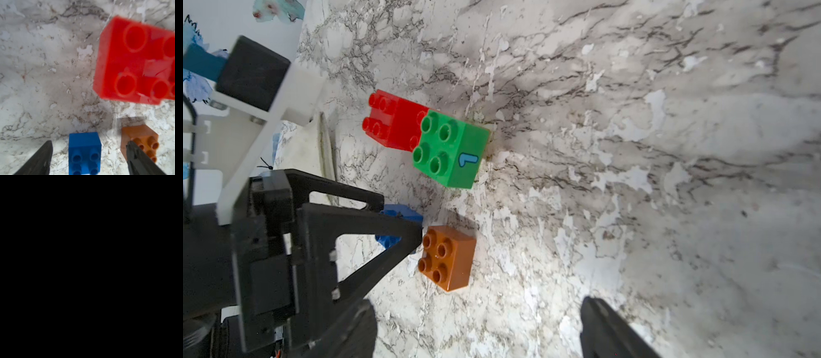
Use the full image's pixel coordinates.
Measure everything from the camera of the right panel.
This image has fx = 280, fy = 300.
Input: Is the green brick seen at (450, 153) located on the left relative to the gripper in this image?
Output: Yes.
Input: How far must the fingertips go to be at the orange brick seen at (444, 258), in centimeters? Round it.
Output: 9 cm.
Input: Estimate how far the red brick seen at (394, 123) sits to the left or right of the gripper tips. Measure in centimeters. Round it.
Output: 5 cm left.
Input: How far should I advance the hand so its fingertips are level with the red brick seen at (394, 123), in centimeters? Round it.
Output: 10 cm.
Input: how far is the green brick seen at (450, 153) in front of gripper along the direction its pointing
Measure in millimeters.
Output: 63 mm.
